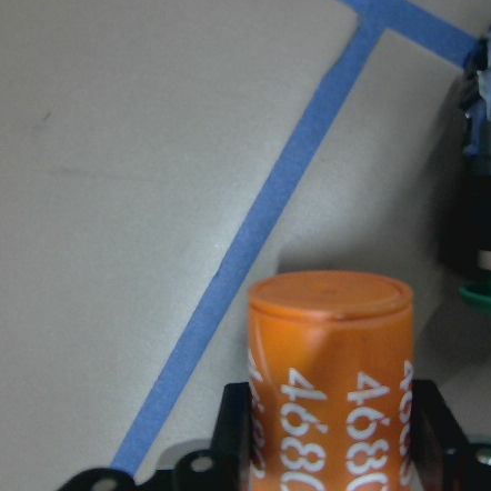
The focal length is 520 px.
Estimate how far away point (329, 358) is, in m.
0.125
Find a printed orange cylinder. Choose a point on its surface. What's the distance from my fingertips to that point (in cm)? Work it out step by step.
Where the fingertips would meet: pixel (327, 411), depth: about 16.0 cm
Printed orange cylinder: pixel (330, 330), depth: about 12.5 cm
Forward = object depth - fingertip depth = 12.5 - 16.0 = -3.5 cm
Right of the fingertips: about -0.2 cm
Down from the fingertips: about -3.2 cm
Total distance = sqrt(forward^2 + right^2 + down^2) = sqrt((-3.5)^2 + (-0.2)^2 + (-3.2)^2) = 4.7 cm
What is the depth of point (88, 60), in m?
0.178
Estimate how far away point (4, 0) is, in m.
0.179
